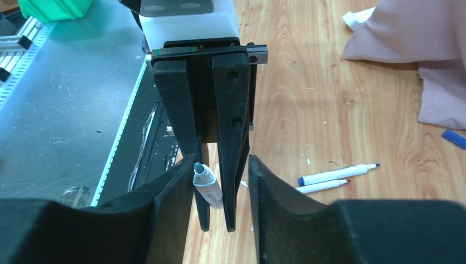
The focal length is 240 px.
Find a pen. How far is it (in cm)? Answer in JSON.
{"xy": [358, 170], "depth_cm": 32.1}
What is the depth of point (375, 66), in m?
0.398
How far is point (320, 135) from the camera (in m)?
0.363
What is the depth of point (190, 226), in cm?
33.9
